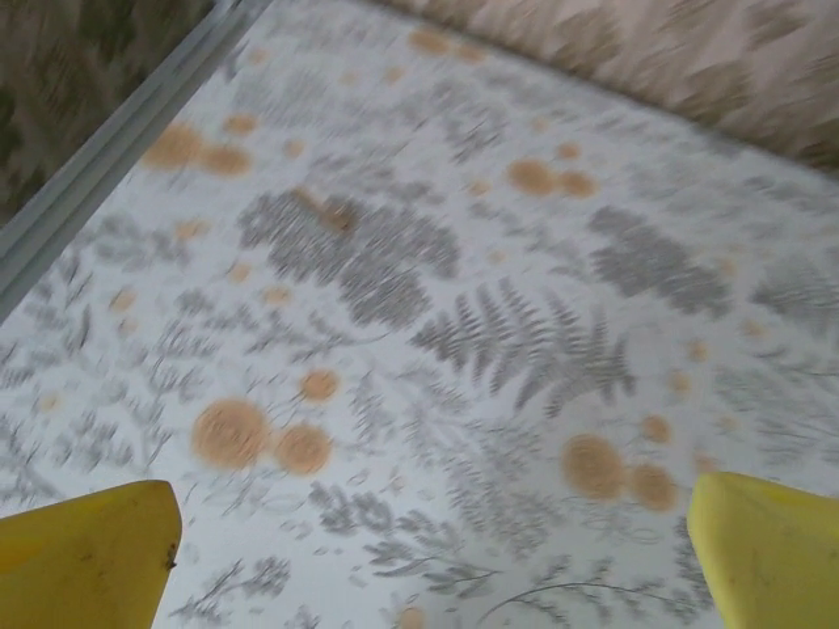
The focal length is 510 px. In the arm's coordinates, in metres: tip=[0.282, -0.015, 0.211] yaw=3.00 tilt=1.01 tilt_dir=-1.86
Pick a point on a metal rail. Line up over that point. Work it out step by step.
Metal rail: pixel (105, 144)
Spot straight below the gripper: (345, 577)
Offset right in the picture: about -0.197 m
Offset up in the picture: about 0.282 m
Picture right, in the arm's axes = (cos(yaw), sin(yaw)) = (cos(3.00), sin(3.00)) = (-0.990, 0.141)
Picture up, in the arm's axes = (-sin(yaw), cos(yaw)) = (-0.141, -0.990)
Move = offset right * picture right + offset up * picture up = -0.197 * (-0.990, 0.141) + 0.282 * (-0.141, -0.990) = (0.155, -0.307) m
New position = tip + move = (0.282, -0.015) + (0.155, -0.307) = (0.437, -0.322) m
Distance to move = sqrt(0.155^2 + (-0.307)^2) = 0.344 m
Lined up before the move (within 0.02 m)? 0.344 >= 0.02, so no
